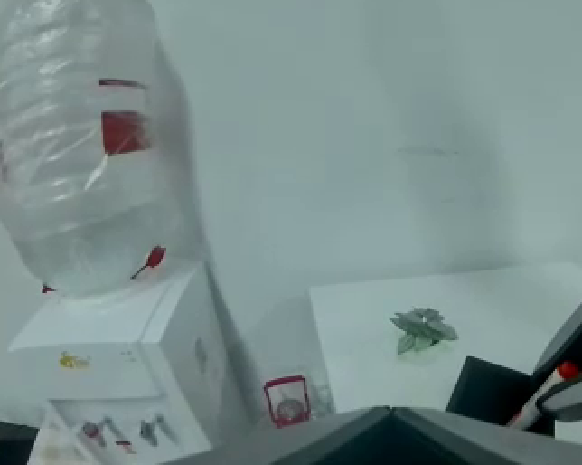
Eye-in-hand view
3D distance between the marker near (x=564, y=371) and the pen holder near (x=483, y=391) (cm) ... 9
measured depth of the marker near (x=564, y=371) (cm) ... 11
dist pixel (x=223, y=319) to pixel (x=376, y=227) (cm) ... 43
